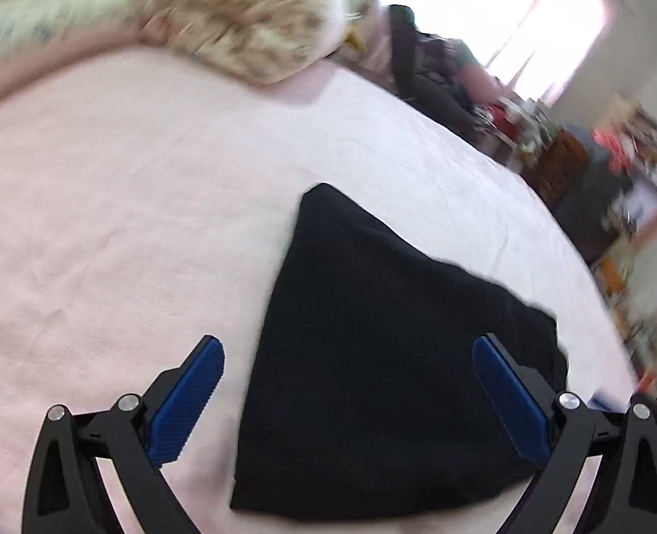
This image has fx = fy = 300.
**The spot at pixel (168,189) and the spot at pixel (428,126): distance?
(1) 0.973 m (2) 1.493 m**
1

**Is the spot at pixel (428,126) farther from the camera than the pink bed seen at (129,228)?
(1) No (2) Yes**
2

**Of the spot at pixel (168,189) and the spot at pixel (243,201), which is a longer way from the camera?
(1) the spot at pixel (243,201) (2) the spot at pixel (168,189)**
1

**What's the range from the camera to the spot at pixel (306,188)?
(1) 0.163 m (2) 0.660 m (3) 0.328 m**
3

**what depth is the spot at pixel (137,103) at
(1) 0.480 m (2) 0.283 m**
2

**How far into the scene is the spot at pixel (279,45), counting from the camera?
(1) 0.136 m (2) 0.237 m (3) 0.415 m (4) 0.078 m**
3

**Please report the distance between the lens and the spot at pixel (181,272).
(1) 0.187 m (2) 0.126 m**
1

